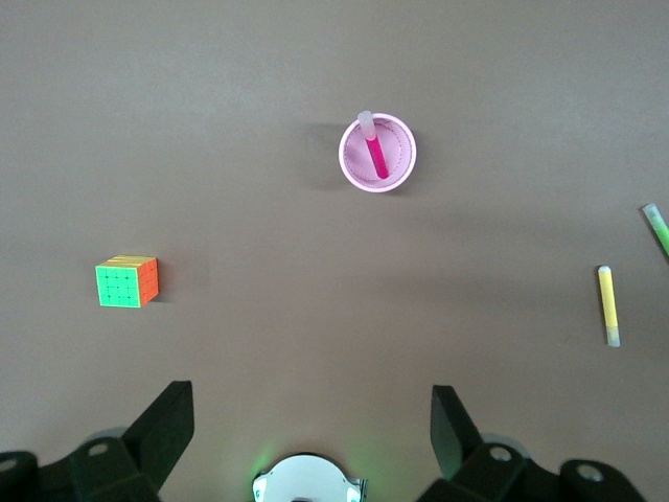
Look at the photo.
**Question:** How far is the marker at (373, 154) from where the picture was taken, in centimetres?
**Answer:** ~50.9 cm

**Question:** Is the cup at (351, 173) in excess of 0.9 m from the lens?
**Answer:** no

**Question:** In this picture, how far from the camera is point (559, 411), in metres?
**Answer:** ~0.658 m

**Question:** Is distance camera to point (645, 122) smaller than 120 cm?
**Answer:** yes

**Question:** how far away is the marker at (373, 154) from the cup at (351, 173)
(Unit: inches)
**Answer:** ~1.4 in

